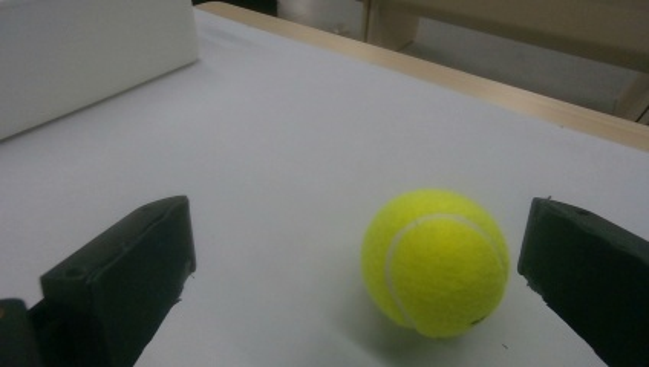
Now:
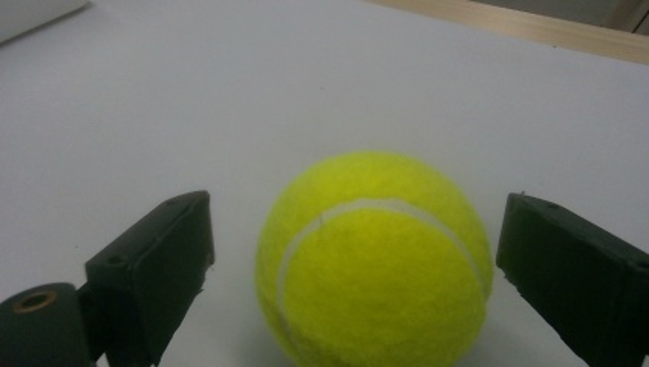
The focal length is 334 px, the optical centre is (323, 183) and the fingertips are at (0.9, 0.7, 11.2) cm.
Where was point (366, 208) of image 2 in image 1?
[442, 218]
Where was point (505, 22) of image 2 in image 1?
[524, 102]
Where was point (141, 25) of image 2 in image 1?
[236, 79]
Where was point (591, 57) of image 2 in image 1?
[591, 138]
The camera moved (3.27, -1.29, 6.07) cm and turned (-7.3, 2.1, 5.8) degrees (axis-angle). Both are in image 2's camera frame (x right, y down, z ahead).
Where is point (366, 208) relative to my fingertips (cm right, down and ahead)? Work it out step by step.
Match in image 1: (442, 218)
Lens distortion: small
With the camera's turn undone = (442, 218) rotated by (7.3, -2.1, -5.8) degrees = (429, 164)
Disparity in x = 429 - 366 = 63 px
Pixels from centre = 429 - 323 = 106 px
Depth = (focal length · move right - pixels from centre · move ahead) / disparity = (334 · 3.27 - 106 · 6.07) / 63 = (1092.18 - 643.42) / 63 = 448.76 / 63 = 7.1 cm
Right of the camera = (x - centre x) · depth / focal length = (366 - 323) · 7.1 / 334 = 0.9 cm
Down from the camera = (y - centre y) · depth / focal length = (208 - 183) · 7.1 / 334 = 0.5 cm
Offset = (right, down, depth) - fingertips = (0.9, 0.5, 7.1) - (0.9, 0.7, 11.2) = (0.0, -0.2, -4.1) cm
Between the fingers? maybe
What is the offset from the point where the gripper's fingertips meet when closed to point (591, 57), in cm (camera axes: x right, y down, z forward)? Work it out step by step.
Match in image 1: (591, 138)
Lens distortion: small, but the shift is too small to rely on once the turn is undone
Estimated depth ≈ 22.9 cm
Right of the camera ≈ 18.6 cm
Down from the camera ≈ -8.7 cm
Offset = (right, down, depth) - fingertips = (18.6, -8.7, 22.9) - (0.9, 0.7, 11.2) = (17.7, -9.4, 11.7) cm
Between the fingers? no
